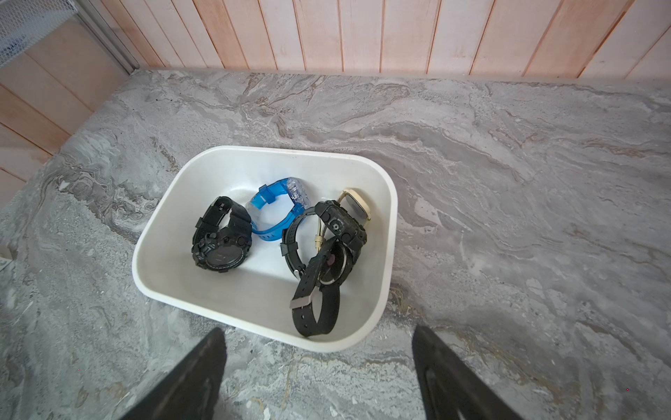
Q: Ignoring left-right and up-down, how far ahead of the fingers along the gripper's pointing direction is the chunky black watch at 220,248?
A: 13.4 cm more.
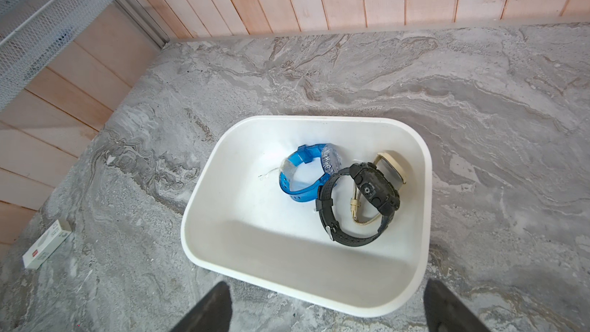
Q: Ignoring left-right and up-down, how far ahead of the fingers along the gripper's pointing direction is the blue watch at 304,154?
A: 21.4 cm more.
